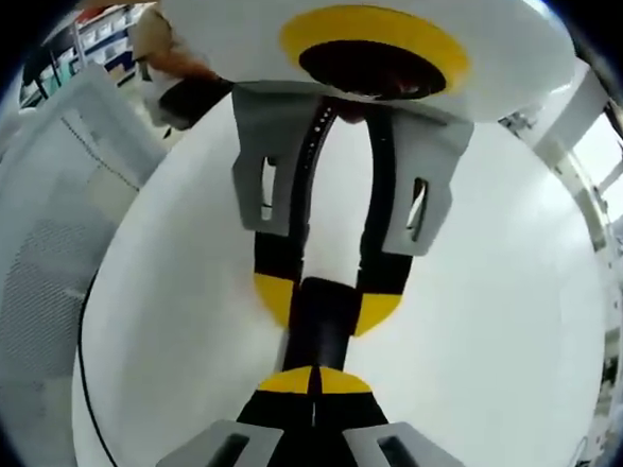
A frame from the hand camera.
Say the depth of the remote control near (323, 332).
125 mm

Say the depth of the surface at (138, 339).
119 mm

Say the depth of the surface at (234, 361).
124 mm

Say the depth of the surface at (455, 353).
139 mm

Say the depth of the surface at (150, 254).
151 mm

